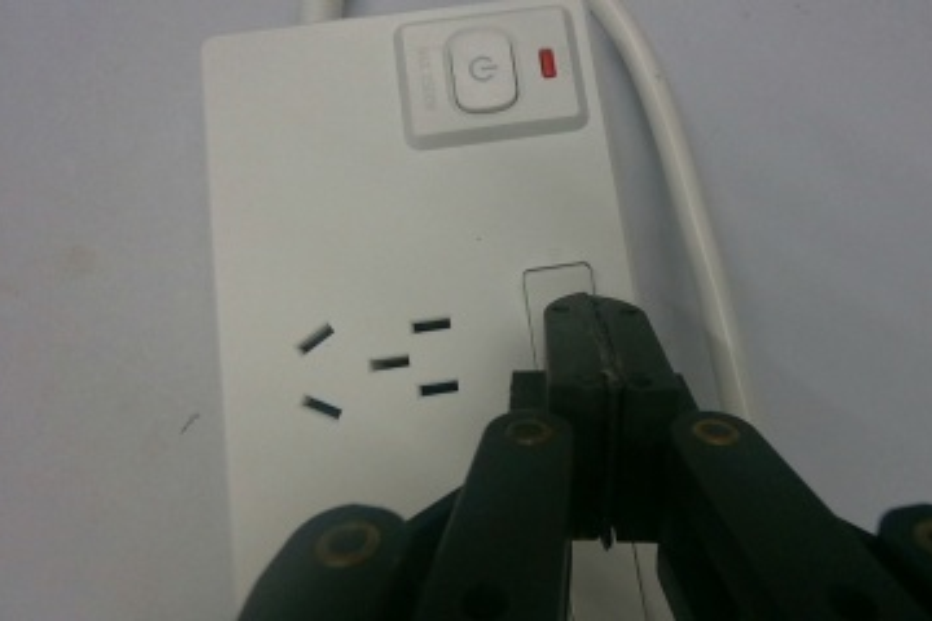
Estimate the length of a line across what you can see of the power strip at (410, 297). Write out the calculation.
True size ≈ 8.3 cm
Endpoints: (217, 313), (630, 279)
Size in the image = √((630 − 217)² + (313 − 279)²) = 414 px
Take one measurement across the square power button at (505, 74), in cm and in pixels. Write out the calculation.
True size ≈ 3.7 cm
Endpoints: (401, 88), (578, 65)
Size in the image = √((578 − 401)² + (88 − 65)²) = 178 px
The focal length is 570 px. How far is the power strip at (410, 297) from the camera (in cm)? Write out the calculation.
Depth = focal length × true size / size in the image = 570 × 8.3 / 414 = 11.4 cm
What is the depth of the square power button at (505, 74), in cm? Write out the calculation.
Depth = focal length × true size / size in the image = 570 × 3.7 / 178 = 11.8 cm
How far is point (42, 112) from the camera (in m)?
0.14
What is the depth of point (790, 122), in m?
0.14
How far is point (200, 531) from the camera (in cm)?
12.9
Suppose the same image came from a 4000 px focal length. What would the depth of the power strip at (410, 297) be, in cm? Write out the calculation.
Depth = focal length × true size / size in the image = 4000 × 8.3 / 414 = 80.2 cm
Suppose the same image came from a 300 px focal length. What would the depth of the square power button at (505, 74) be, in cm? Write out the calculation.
Depth = focal length × true size / size in the image = 300 × 3.7 / 178 = 6.2 cm
